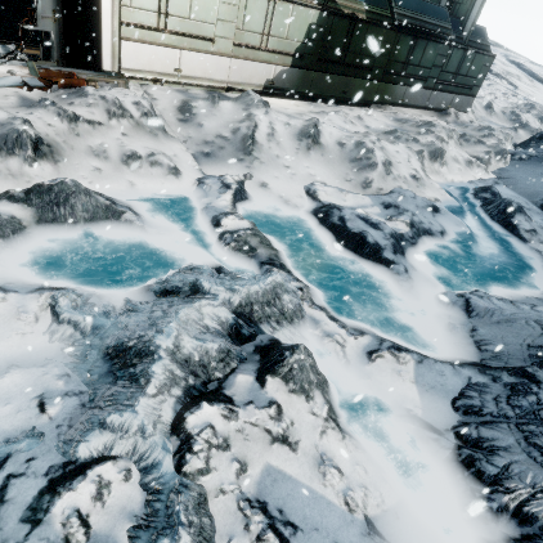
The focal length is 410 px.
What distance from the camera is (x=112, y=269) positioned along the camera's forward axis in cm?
676

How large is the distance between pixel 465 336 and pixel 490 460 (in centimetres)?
273

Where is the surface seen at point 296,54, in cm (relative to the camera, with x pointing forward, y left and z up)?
(1565, -80, 751)

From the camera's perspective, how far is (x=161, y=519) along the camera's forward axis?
120 inches

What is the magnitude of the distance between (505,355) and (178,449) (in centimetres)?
530

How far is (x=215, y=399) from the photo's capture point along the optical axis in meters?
4.11

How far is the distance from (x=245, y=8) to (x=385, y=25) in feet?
20.4

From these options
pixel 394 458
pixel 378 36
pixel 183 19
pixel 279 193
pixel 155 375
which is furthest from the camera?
pixel 378 36

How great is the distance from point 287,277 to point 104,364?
3449 mm

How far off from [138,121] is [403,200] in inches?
285

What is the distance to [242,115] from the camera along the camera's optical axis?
12415 mm

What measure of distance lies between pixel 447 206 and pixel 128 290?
417 inches

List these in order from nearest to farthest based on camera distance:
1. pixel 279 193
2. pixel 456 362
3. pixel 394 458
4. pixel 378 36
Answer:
pixel 394 458 → pixel 456 362 → pixel 279 193 → pixel 378 36

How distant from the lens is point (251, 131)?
455 inches

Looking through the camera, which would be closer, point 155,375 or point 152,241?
point 155,375

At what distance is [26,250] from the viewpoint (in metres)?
6.34

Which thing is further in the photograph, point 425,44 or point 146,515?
point 425,44

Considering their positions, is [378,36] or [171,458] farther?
[378,36]

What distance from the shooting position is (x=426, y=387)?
5.60 meters

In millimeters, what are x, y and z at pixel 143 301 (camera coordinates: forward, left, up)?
(5718, 1828, -448)

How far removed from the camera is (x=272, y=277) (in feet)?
20.8

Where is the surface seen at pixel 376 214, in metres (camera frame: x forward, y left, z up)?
(10.54, -2.53, 1.33)

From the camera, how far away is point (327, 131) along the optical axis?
43.9 ft
